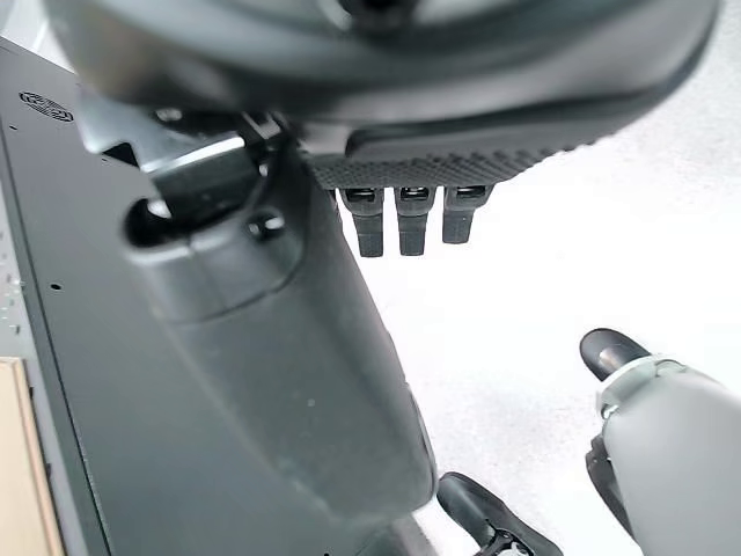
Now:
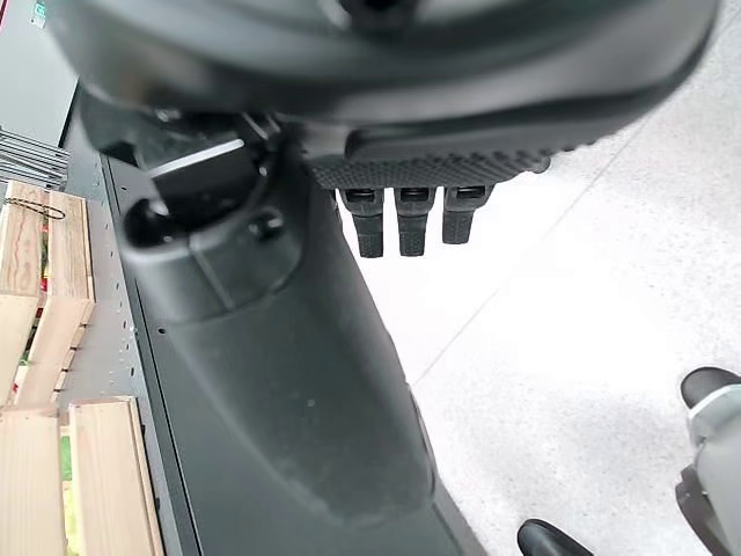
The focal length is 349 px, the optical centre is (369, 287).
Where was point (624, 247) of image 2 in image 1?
[540, 220]
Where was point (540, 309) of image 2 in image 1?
[465, 277]
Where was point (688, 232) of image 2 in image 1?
[593, 207]
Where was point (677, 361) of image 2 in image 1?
[578, 323]
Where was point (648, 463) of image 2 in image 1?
[550, 414]
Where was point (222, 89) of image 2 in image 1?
on the gripper
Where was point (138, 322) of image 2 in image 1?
[26, 276]
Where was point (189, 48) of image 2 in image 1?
on the gripper
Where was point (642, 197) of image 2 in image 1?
[557, 174]
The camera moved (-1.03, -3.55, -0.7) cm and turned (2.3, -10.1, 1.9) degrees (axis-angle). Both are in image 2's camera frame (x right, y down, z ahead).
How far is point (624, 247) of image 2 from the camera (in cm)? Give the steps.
In image 1: (540, 220)
Lens distortion: small
Corrected for the turn = (540, 220) rotated by (-2.3, 10.1, -1.9) degrees = (620, 221)
Disparity in y = 221 - 247 = -26 px
Pixels from centre = 221 - 287 = -66 px
Depth = (focal length * move down - pixels from centre * move ahead) / disparity = (349 * (-3.55) - (-66) * (-0.7)) / (-26) = (-1238.95 - 46.2) / (-26) = -1285.15 / (-26) = 49.4 cm
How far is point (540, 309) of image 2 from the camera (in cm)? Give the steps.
In image 1: (465, 277)
Lens distortion: small
Corrected for the turn = (465, 277) rotated by (-2.3, 10.1, -1.9) degrees = (535, 286)
Disparity in y = 286 - 309 = -23 px
Pixels from centre = 286 - 287 = -1 px
Depth = (focal length * move down - pixels from centre * move ahead) / disparity = (349 * (-3.55) - (-1) * (-0.7)) / (-23) = (-1238.95 - 0.7) / (-23) = -1239.65 / (-23) = 53.9 cm
